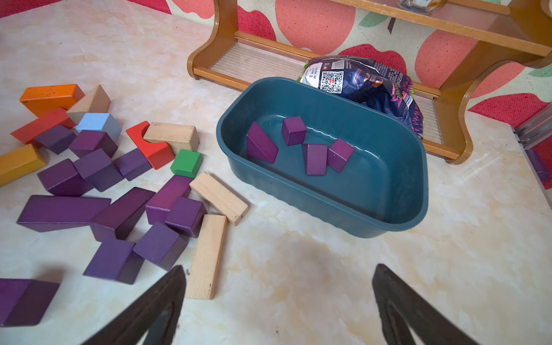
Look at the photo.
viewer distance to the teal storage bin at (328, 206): 18.8cm
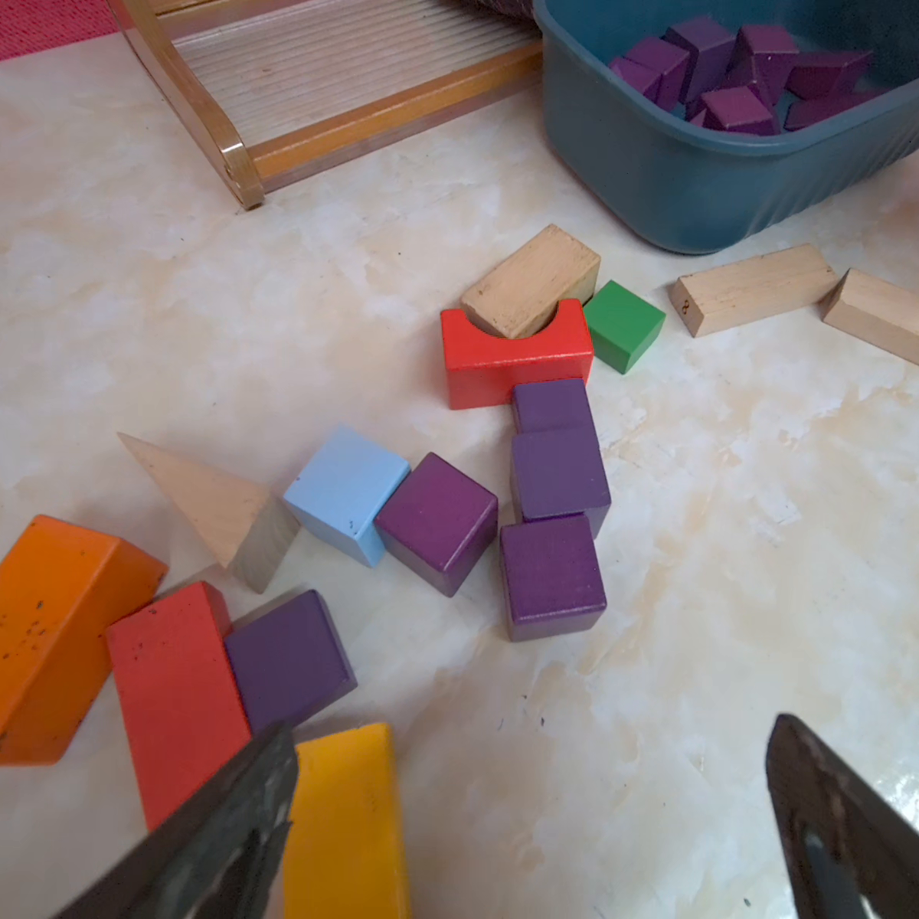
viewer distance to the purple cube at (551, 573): 15.8cm
